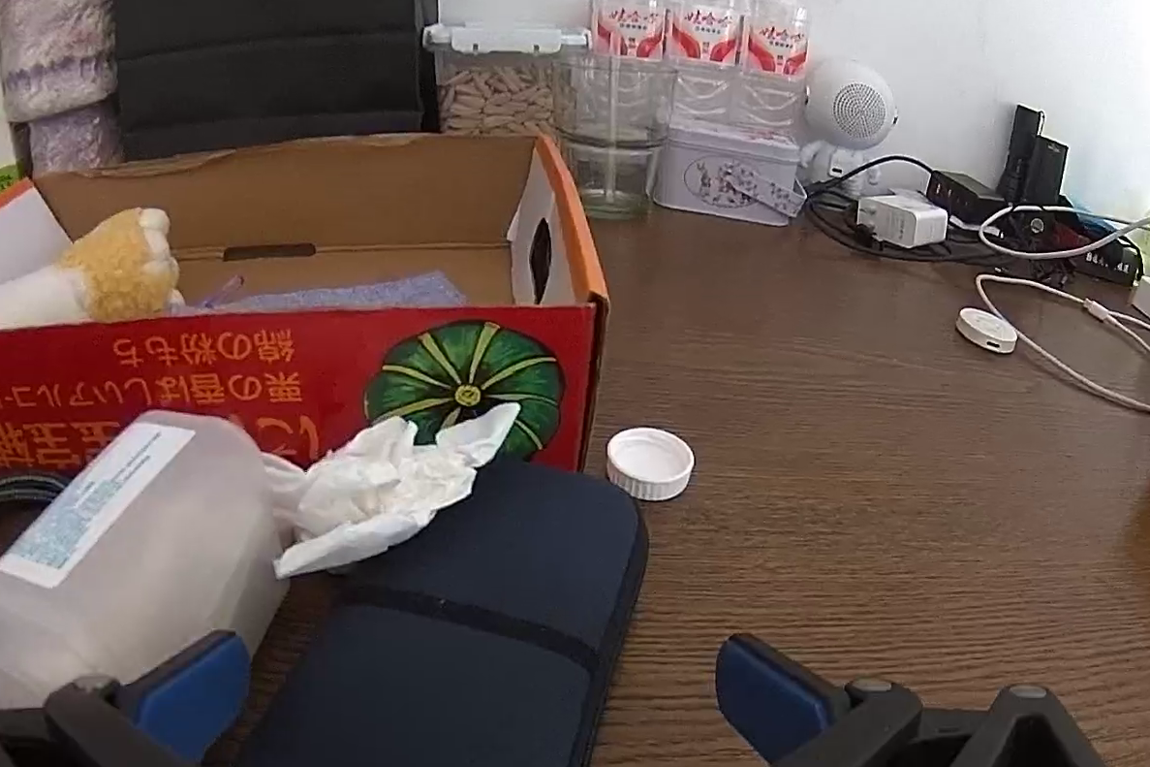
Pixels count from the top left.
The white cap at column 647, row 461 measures 3.1cm across.
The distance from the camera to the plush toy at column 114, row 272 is 28.5cm.
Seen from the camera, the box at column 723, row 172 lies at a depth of 47.1cm.
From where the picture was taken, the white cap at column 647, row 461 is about 24.3cm away.
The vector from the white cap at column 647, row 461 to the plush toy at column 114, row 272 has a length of 24.1cm.
